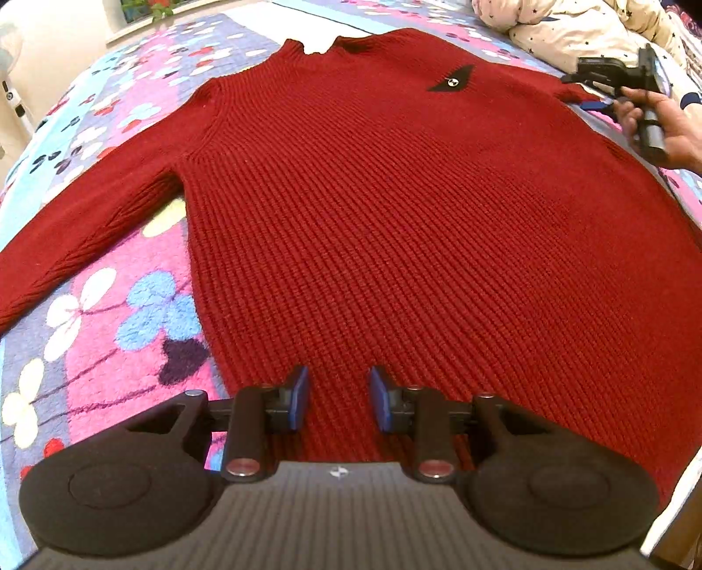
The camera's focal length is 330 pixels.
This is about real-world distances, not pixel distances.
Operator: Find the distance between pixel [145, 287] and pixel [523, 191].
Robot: 29.9 cm.
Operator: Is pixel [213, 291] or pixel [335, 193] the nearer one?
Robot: Pixel [213, 291].
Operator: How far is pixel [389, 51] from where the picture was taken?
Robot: 37.9 cm.
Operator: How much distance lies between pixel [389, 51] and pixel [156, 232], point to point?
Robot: 40.4 cm.
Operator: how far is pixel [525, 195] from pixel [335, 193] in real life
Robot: 15.4 cm.
